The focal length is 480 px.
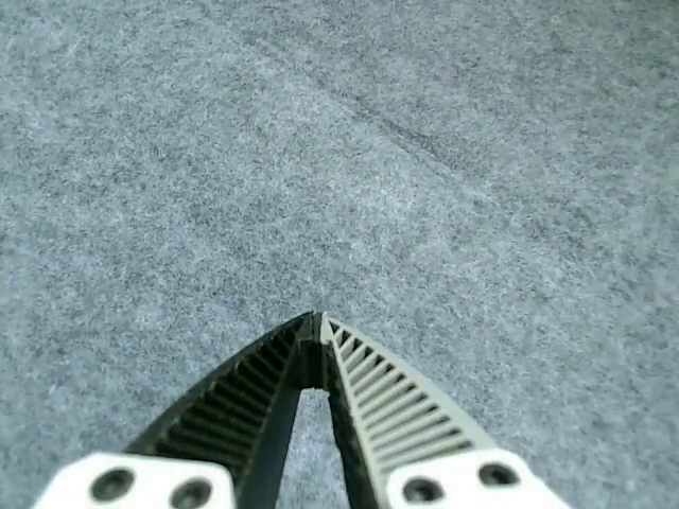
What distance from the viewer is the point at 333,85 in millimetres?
186

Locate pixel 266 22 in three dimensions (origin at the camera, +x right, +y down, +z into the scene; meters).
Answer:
(-0.026, -0.089, 0.192)

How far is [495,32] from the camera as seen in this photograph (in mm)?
199

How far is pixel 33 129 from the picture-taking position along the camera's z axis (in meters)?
0.172

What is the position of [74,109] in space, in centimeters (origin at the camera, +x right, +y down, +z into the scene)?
(-9.4, -5.0, 17.6)

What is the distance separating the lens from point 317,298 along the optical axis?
6.48 inches

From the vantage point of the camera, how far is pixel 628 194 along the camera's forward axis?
7.42 inches

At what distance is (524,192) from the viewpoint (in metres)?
0.184

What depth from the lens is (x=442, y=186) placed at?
0.181 meters

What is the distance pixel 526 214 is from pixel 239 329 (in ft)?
0.371

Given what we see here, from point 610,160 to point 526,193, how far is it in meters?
0.040

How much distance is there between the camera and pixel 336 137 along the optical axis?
0.180 meters

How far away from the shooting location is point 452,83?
0.623 feet

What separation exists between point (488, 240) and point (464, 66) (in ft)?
0.234

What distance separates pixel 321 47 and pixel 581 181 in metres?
0.114

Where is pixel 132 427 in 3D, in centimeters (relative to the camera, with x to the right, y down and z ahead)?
(-6.1, 5.5, 14.7)

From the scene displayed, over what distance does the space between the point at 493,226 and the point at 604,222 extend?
0.144 feet

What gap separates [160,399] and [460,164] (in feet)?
0.439
